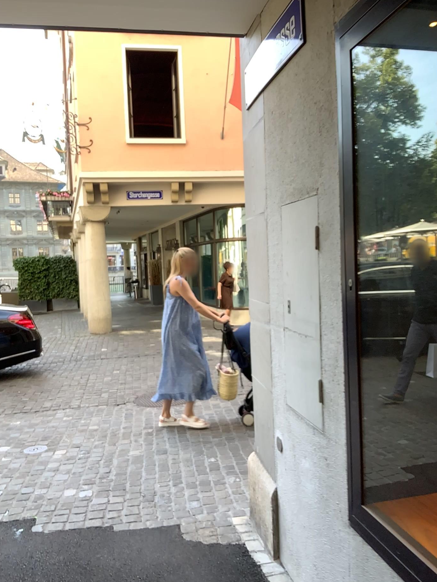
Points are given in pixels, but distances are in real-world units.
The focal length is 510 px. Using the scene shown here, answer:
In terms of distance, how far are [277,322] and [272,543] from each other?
1.11 m

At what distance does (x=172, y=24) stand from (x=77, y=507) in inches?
112

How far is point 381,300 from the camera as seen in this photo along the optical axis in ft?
5.54

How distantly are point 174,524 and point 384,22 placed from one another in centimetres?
270

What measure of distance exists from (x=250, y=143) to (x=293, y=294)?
934 mm

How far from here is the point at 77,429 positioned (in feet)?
15.8

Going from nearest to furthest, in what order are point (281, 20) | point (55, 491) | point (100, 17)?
1. point (281, 20)
2. point (100, 17)
3. point (55, 491)

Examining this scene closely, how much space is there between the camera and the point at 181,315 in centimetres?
471

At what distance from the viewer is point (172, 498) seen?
332cm

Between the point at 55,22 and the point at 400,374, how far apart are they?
2.08m

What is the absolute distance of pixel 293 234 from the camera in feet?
7.01

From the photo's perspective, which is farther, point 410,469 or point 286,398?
point 286,398

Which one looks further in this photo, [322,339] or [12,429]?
[12,429]

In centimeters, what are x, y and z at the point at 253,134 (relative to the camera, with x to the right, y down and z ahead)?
(18, -80, 261)

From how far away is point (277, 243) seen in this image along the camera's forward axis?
7.72 feet

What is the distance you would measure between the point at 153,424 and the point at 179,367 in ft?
2.16

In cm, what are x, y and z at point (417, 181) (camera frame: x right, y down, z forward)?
(66, -36, 170)

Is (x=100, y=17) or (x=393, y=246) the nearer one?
(x=393, y=246)

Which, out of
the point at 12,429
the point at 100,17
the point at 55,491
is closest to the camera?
the point at 100,17

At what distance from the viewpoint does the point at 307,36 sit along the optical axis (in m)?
1.87

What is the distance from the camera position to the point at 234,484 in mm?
3522

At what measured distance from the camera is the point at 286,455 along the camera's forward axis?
7.73 feet

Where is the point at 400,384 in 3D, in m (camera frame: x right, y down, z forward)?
(0.61, 0.31, 1.72)
